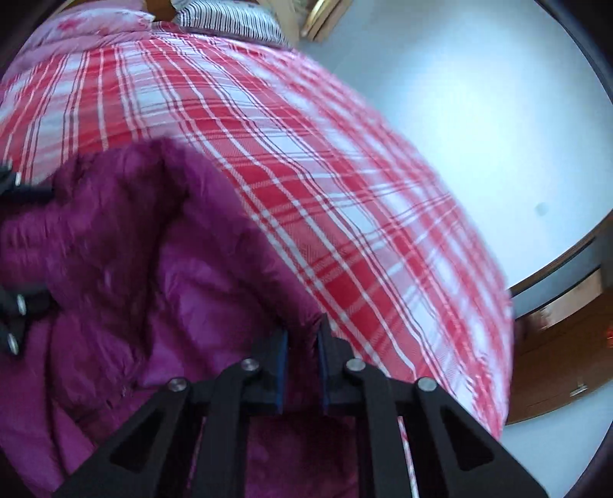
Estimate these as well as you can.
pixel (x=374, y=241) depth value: 31.3 centimetres
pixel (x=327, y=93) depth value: 67.4 centimetres
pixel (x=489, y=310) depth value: 48.8 centimetres
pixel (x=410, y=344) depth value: 25.2 centimetres
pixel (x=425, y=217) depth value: 49.0 centimetres
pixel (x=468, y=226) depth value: 79.3 centimetres
